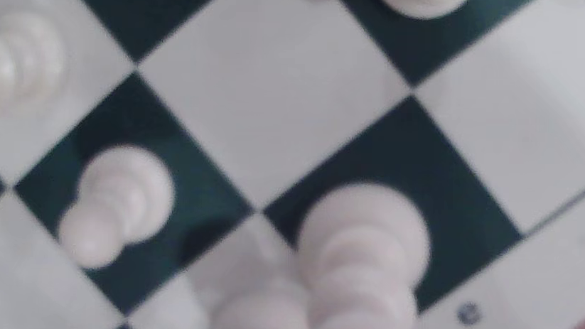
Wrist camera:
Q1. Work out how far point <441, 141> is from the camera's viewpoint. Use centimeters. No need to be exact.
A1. I'd estimate 16 cm.

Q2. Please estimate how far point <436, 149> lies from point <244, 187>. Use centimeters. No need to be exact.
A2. Around 4 cm, point to point.

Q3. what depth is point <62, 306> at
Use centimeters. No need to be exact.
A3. Approximately 18 cm.

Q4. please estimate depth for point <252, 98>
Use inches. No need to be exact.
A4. Estimated at 6 in.

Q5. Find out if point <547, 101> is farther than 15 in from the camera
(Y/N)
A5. N.

